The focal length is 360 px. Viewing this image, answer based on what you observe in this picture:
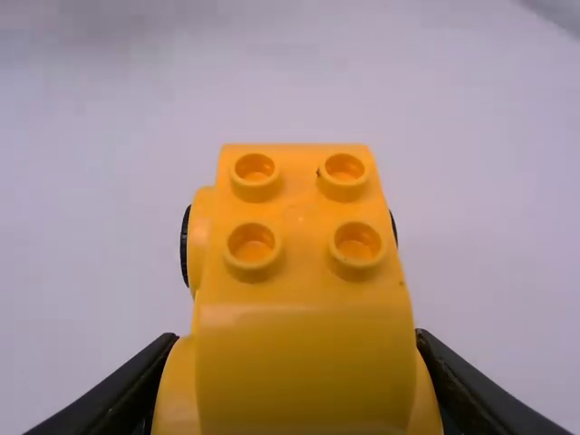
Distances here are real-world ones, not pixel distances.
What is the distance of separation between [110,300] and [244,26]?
0.838 ft

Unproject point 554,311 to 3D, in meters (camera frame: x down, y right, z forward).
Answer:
(0.043, 0.127, 0.169)

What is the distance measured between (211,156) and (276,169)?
16.5cm

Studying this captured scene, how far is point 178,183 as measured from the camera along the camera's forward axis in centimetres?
20.8

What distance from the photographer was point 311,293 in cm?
5.3

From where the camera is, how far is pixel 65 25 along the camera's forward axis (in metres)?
0.303

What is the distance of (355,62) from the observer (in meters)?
0.281

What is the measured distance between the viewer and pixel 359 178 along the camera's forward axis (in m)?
0.068

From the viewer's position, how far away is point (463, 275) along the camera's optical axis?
17.9 centimetres

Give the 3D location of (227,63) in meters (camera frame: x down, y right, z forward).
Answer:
(-0.124, -0.050, 0.277)

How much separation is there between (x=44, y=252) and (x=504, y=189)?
0.259 metres

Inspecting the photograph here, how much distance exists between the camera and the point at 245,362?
51 mm

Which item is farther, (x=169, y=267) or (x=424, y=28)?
(x=424, y=28)

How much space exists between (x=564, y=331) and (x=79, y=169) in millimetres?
273

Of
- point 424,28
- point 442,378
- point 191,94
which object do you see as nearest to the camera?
point 442,378

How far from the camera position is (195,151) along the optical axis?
22.3 centimetres

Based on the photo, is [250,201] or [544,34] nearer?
[250,201]
